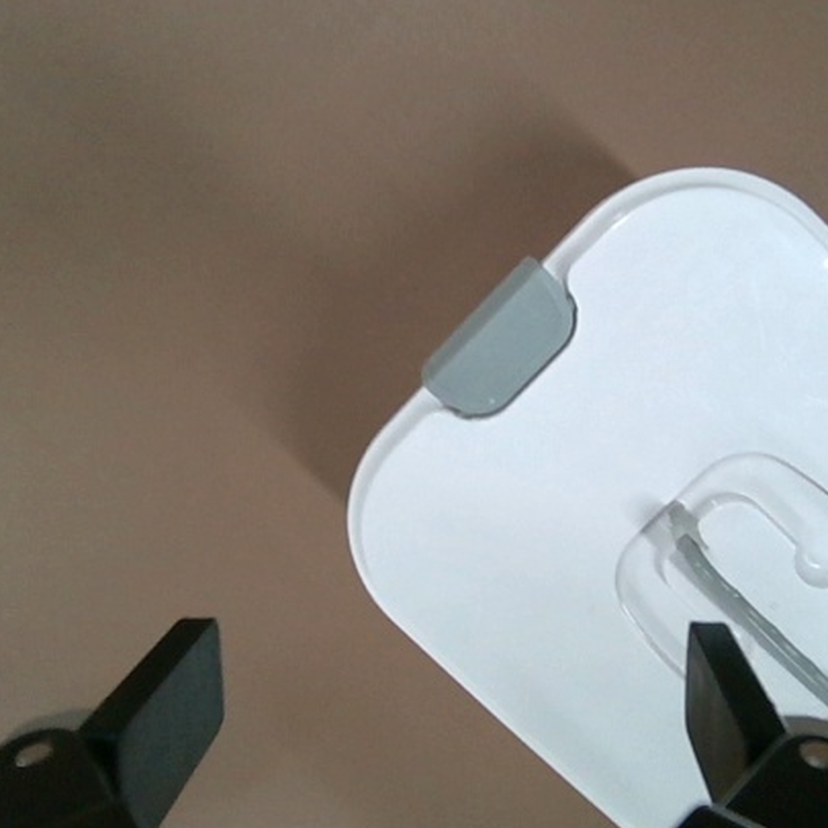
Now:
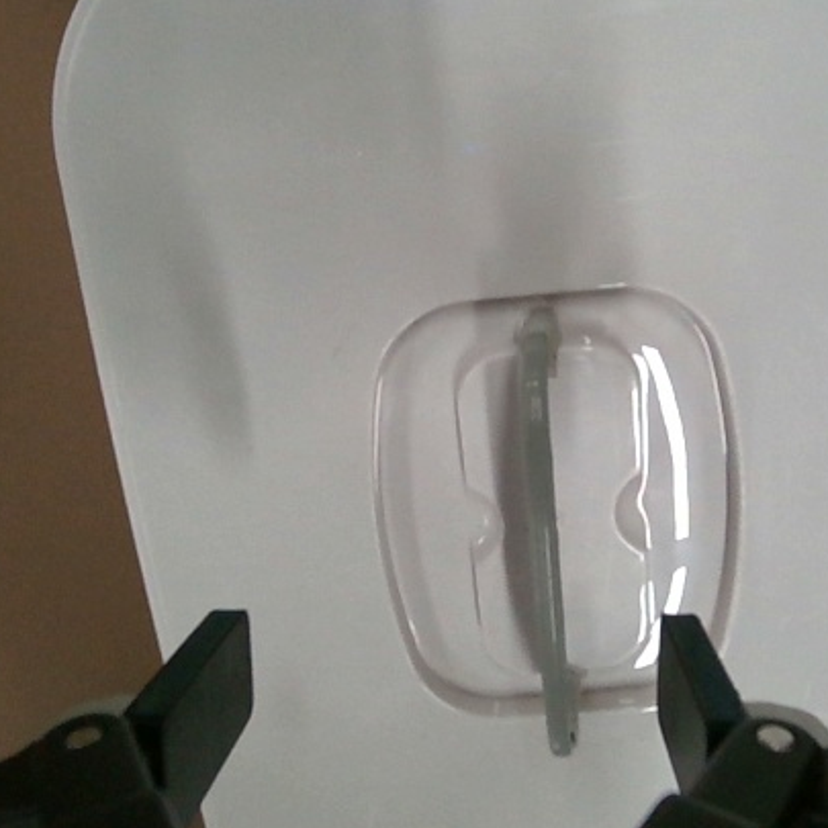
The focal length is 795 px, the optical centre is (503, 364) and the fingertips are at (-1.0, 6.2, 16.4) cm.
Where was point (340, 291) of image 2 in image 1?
[570, 577]
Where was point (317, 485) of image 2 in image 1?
[634, 681]
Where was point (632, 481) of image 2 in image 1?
[796, 555]
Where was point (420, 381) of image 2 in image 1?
[643, 588]
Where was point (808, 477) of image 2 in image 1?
out of view
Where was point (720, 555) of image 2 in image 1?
out of view
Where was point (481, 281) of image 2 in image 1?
[634, 519]
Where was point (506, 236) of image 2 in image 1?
[628, 492]
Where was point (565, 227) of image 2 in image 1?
[654, 464]
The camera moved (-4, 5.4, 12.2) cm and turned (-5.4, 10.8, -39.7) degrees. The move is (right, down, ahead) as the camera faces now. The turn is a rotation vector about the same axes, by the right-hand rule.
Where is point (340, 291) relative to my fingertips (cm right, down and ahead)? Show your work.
Same point in image 1: (570, 577)
Lens distortion: small
With the camera's turn undone = (570, 577) rotated by (5.4, -10.8, 39.7) degrees = (305, 451)
Parallax in y = 451 − 291 = 160 px
Pixels from centre = 451 − 364 = 87 px
Depth = (focal length × move down − pixels from centre × move ahead) ÷ parallax = (795 × 5.4 − 87 × 12.2) ÷ 160 = (4293 − 1061.4) ÷ 160 = 3231.6 ÷ 160 = 20.2 cm
Right of the camera = (x − centre x) × depth ÷ focal length = (340 − 503) × 20.2 ÷ 795 = -4.1 cm
Down from the camera = (y − centre y) × depth ÷ focal length = (291 − 364) × 20.2 ÷ 795 = -1.9 cm
Offset = (right, down, depth) − fingertips = (-4.1, -1.9, 20.2) − (-1.0, 6.2, 16.4) = (-3.1, -8.1, 3.8) cm
Between the fingers? no
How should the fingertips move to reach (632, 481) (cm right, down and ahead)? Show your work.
Same point in image 1: (796, 555)
Lens distortion: small
With the camera's turn undone = (796, 555) rotated by (5.4, -10.8, 39.7) degrees = (490, 563)
Parallax in x = 490 − 632 = -142 px
Pixels from centre = 490 − 503 = -13 px
Depth = (focal length × move right − pixels from centre × move ahead) ÷ parallax = (795 × (-4) − (-13) × 12.2) ÷ (-142) = (-3180 − (-158.6)) ÷ (-142) = -3021.4 ÷ (-142) = 21.3 cm
Right of the camera = (x − centre x) × depth ÷ focal length = (632 − 503) × 21.3 ÷ 795 = 3.5 cm
Down from the camera = (y − centre y) × depth ÷ focal length = (481 − 364) × 21.3 ÷ 795 = 3.1 cm
Offset = (right, down, depth) − fingertips = (3.5, 3.1, 21.3) − (-1.0, 6.2, 16.4) = (4.5, -3.1, 4.9) cm
Between the fingers? no
